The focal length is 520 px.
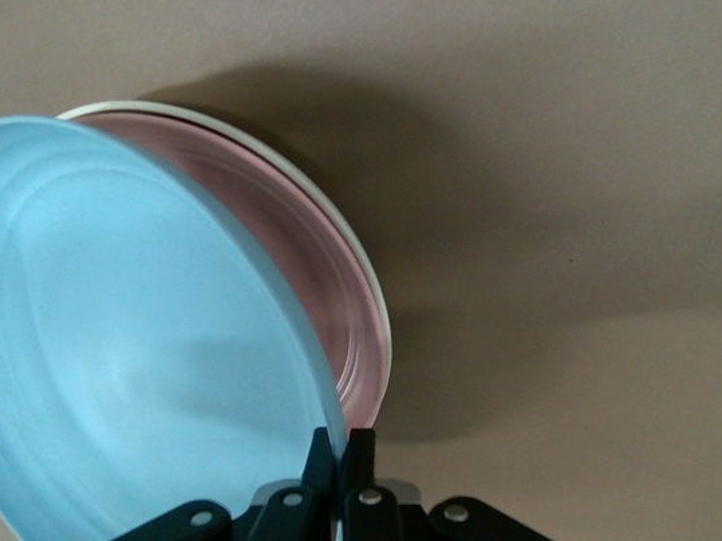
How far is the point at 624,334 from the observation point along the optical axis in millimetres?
210

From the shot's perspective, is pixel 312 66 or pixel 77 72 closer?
pixel 312 66

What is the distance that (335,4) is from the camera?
0.18 meters

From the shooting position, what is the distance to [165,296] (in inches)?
6.42

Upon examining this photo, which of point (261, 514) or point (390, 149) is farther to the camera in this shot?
point (390, 149)

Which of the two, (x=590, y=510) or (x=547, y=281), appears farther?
(x=590, y=510)

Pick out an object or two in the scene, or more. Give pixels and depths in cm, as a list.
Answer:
- blue plate (122,358): 17.8 cm
- pink plate (310,277): 18.9 cm

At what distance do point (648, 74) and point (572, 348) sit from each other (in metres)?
0.11

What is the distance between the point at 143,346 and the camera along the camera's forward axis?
173 millimetres

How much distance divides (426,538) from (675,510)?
0.691 ft

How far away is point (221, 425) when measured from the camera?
17.4cm

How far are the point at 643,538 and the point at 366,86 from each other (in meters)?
0.27

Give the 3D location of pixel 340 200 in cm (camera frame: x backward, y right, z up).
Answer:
(-21.4, -0.8, 2.9)

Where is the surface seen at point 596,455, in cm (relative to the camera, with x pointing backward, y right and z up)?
(-24.6, 11.4, -9.0)

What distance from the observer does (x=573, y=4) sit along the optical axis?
15.9 centimetres

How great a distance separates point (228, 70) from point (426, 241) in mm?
103

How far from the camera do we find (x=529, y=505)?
27.5cm

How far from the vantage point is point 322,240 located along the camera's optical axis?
170 mm
